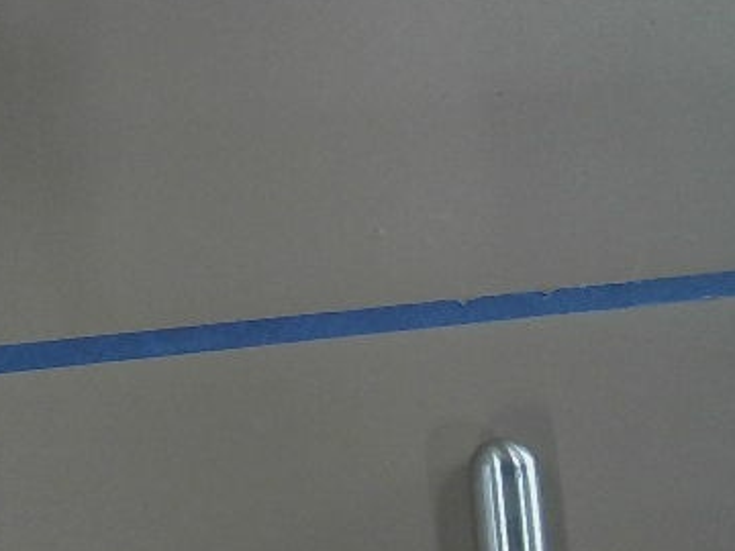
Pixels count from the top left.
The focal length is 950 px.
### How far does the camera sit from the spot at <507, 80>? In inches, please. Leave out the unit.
14.6

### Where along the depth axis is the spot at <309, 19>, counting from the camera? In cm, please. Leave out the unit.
35.8

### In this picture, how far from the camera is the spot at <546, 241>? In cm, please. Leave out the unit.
36.7

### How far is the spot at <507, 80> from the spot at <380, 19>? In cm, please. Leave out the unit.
5.4

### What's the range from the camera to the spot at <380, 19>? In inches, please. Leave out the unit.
14.3

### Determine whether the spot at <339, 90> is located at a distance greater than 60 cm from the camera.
No.

